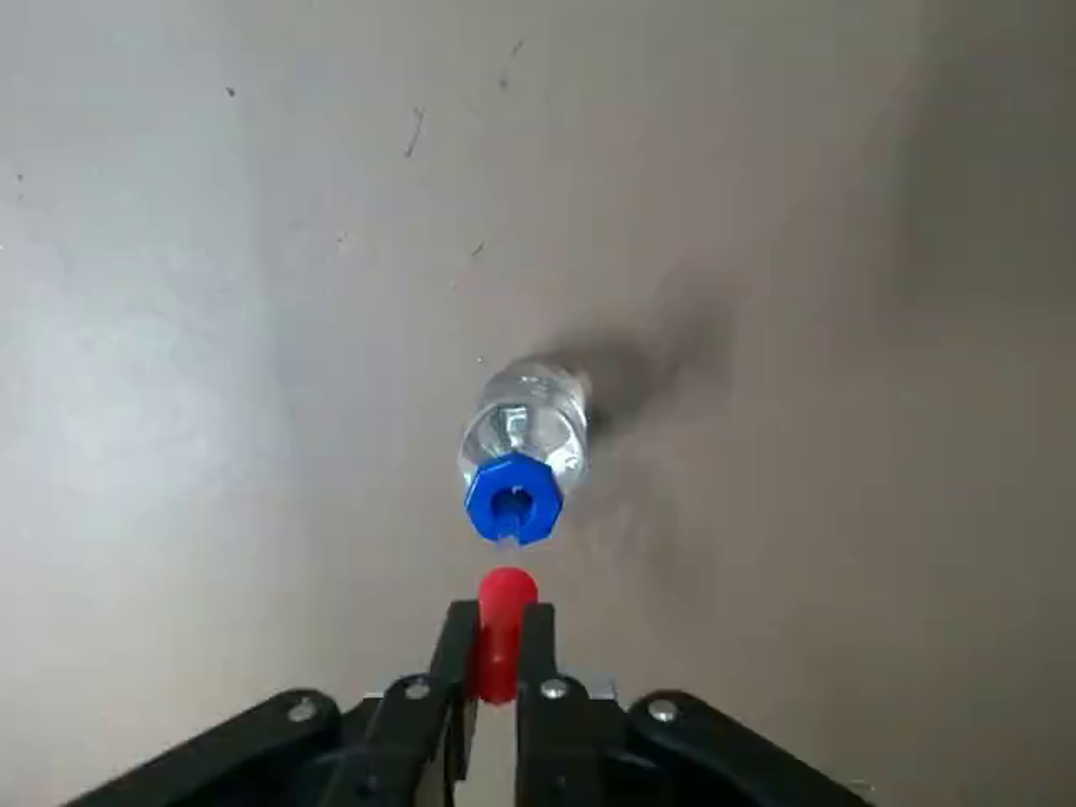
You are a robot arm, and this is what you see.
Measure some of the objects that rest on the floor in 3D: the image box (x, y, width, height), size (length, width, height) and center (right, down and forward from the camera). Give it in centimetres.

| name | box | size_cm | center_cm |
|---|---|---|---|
| clear bottle with blue cap | [459, 360, 129, 186] | [5.2, 4.2, 10.5] | [-0.5, 1.5, 28.9] |

